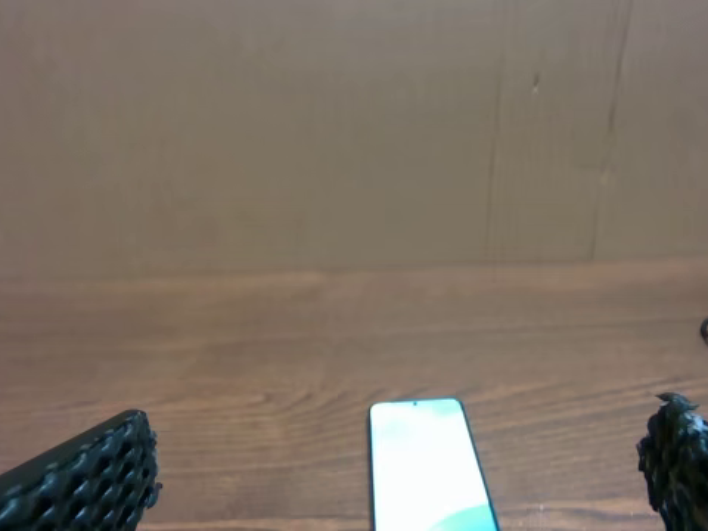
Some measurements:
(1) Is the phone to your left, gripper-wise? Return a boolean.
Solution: False
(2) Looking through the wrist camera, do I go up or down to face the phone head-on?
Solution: Down
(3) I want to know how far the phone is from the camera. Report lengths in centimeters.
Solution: About 31.9 cm
